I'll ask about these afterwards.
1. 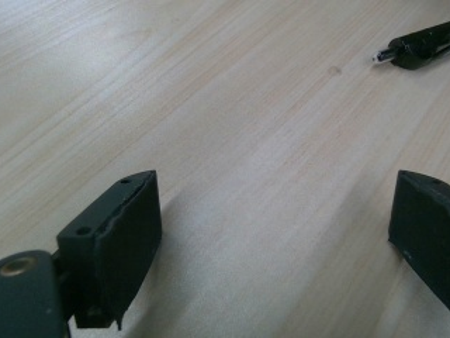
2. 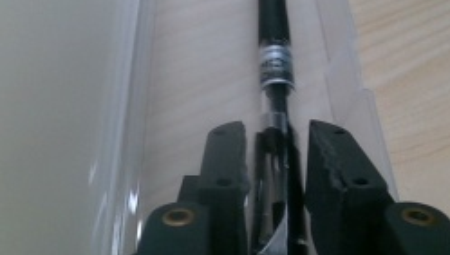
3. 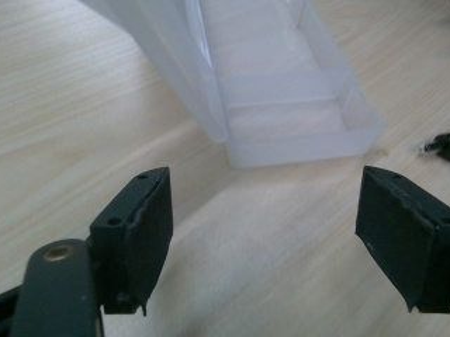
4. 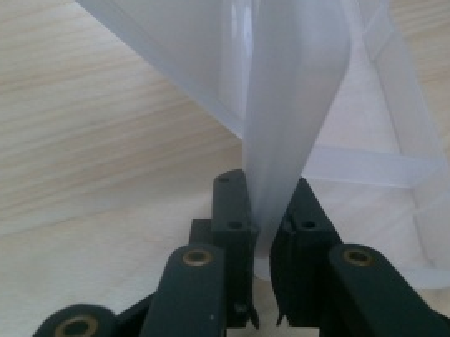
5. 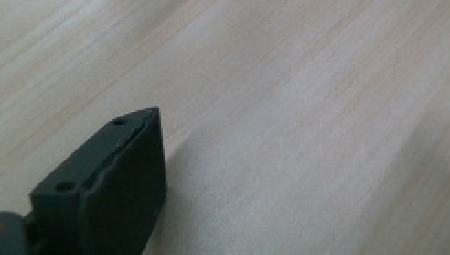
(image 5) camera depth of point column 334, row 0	13.0 cm.
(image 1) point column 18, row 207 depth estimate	11.3 cm.
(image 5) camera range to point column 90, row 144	7.9 cm.
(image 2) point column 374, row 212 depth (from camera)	7.1 cm.
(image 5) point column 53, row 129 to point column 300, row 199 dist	7.2 cm.
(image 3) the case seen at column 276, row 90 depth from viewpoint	17.6 cm.
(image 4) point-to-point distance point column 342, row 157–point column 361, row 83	6.3 cm.
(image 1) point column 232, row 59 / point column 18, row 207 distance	10.6 cm.
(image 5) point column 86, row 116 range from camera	12.0 cm.
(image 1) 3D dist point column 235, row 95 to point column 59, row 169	7.6 cm.
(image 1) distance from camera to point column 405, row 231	8.1 cm.
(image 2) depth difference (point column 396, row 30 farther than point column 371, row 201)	9.5 cm.
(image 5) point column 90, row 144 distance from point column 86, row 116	4.4 cm.
